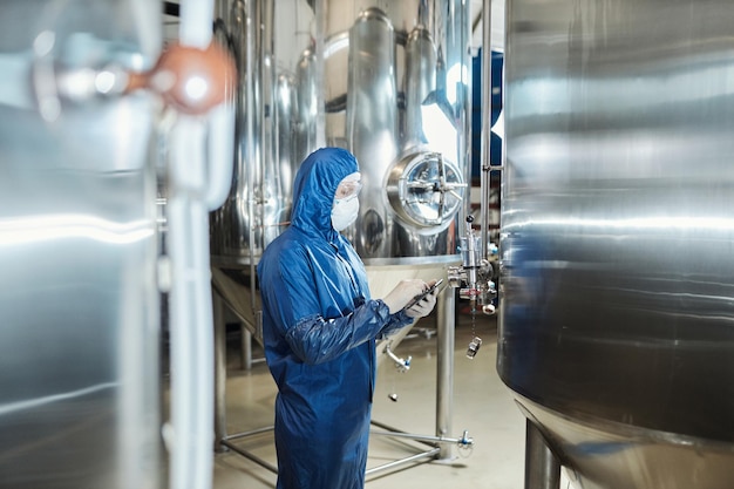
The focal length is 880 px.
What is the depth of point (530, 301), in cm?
236.9
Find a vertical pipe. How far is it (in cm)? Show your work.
Location: (444, 368)
Opposite edges: (443, 459), (447, 287)
Size in the image = sqrt((447 - 443)^2 + (459 - 287)^2) = 172 px
True size ≈ 80.0 cm
Distance = focal length * true size / size in the image = 880 * 80.0 / 172 = 409.3 cm
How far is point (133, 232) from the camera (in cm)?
166.7
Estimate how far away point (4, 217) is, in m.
1.584
